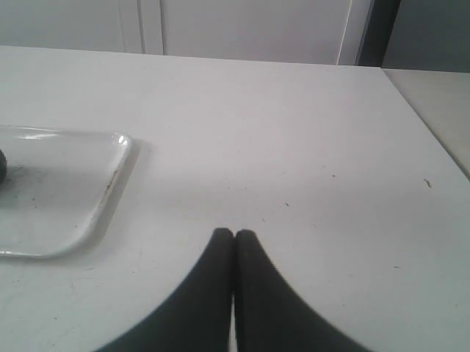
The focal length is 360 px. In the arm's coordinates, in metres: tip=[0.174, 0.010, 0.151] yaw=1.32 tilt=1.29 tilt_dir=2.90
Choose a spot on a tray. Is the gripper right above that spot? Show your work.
Tray: pixel (89, 206)
Going straight down, the gripper lands: below the image
Error right in the image ≈ -0.137 m
Error up in the image ≈ 0.181 m
Image right, in the arm's axes = (cos(yaw), sin(yaw)) = (cos(1.32), sin(1.32)) = (0.248, 0.969)
Image up, in the arm's axes = (-sin(yaw), cos(yaw)) = (-0.969, 0.248)
Move = error right × image right + error up × image up = -0.137 × (0.248, 0.969) + 0.181 × (-0.969, 0.248) = (-0.209, -0.088) m
Goal = tip + move = (0.174, 0.010) + (-0.209, -0.088) = (-0.035, -0.078) m
Length of the move = √((-0.209)² + (-0.088)²) = 0.227 m
Lined up (within 0.02 m)? 0.227 ≥ 0.02, so no
